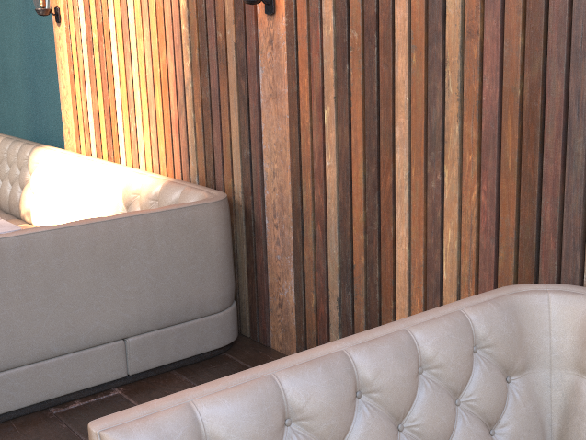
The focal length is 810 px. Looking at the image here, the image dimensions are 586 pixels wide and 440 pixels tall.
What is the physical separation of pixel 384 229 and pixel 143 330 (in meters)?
1.37

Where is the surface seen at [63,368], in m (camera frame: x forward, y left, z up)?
(3.92, 1.07, -0.70)

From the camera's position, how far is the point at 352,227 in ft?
12.5

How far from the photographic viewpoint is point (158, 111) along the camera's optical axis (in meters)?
5.14

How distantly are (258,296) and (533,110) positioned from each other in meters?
2.15

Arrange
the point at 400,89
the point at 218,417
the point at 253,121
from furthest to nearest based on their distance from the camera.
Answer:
1. the point at 253,121
2. the point at 400,89
3. the point at 218,417

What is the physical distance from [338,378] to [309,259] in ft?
6.37

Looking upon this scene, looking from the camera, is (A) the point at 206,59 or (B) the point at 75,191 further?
(B) the point at 75,191

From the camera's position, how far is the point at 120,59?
215 inches

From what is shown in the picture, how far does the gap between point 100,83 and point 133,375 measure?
2.41 metres

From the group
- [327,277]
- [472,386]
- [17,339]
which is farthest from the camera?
[327,277]

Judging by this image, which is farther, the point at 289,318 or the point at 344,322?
the point at 289,318

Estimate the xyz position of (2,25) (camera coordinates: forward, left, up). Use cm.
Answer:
(738, 254, 171)

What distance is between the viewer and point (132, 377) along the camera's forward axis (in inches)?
164

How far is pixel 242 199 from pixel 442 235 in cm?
150

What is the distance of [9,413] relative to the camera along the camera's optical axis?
382cm

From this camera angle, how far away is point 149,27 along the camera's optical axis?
5.07m

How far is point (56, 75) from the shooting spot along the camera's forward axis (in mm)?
6562

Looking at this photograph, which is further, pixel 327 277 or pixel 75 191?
pixel 75 191

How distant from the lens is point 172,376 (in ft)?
13.9

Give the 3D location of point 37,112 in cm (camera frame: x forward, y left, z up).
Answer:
(704, 214, 90)

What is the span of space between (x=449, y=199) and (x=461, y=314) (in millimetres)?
839

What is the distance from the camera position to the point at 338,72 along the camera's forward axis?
3.67 meters
